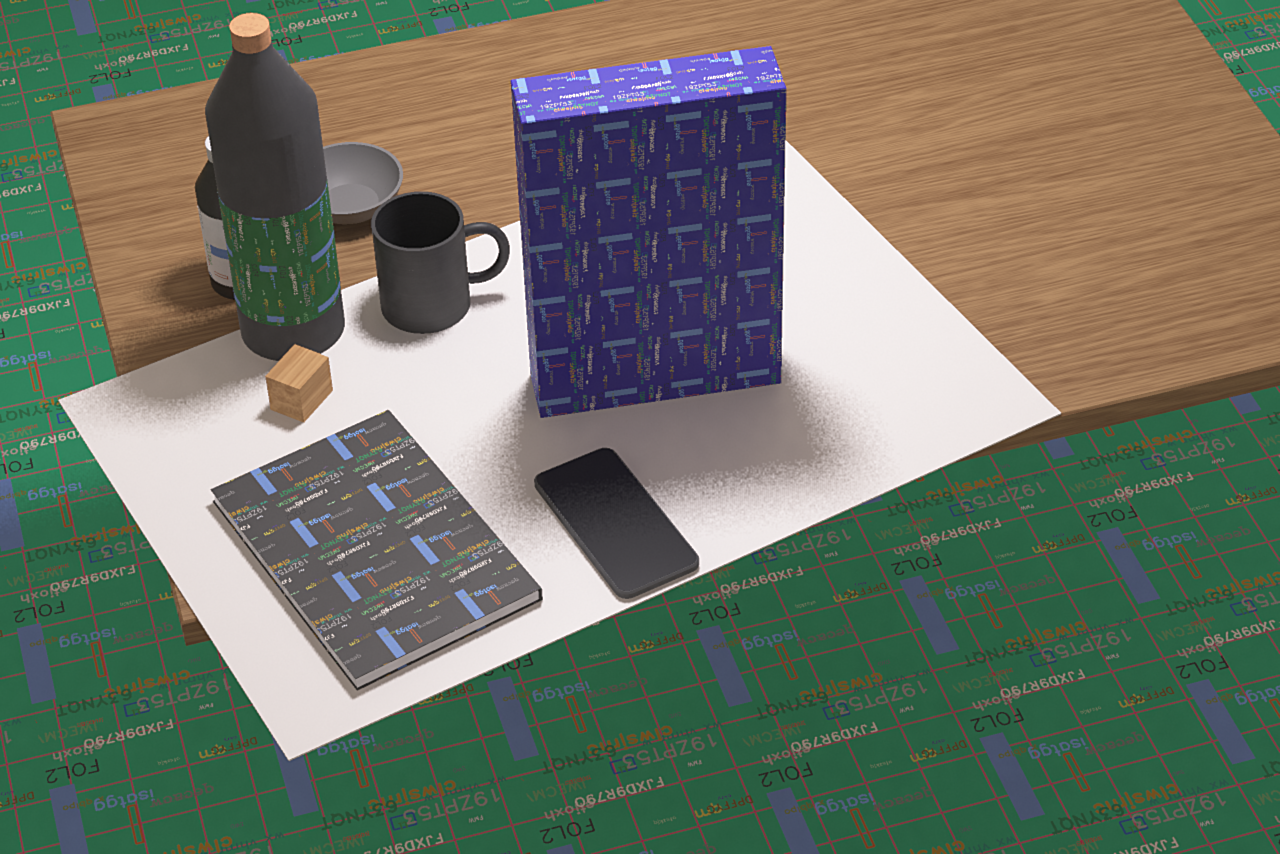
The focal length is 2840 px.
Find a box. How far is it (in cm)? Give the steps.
Pixel: (652, 228)
Edge pixels: (521, 241), (783, 223)
Size in the image = sqrt((783 - 521)^2 + (241 - 223)^2) = 263 px
True size: about 20.6 cm
Depth = focal length * true size / size in the image = 2840 * 20.6 / 263 = 222.4 cm
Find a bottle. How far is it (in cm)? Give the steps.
Pixel: (274, 198)
Edge pixels: (218, 194), (326, 176)
Size in the image = sqrt((326 - 218)^2 + (194 - 176)^2) = 109 px
True size: about 8.6 cm
Depth = focal length * true size / size in the image = 2840 * 8.6 / 109 = 224.1 cm
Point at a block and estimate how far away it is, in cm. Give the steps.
Pixel: (299, 383)
Edge pixels: (274, 410), (323, 356)
Size in the image = sqrt((323 - 274)^2 + (410 - 356)^2) = 73 px
True size: about 6.0 cm
Depth = focal length * true size / size in the image = 2840 * 6.0 / 73 = 233.4 cm
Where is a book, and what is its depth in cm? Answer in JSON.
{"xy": [375, 548], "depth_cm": 218.4}
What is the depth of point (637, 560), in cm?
217.7
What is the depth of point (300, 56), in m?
3.815
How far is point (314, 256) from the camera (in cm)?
229.5
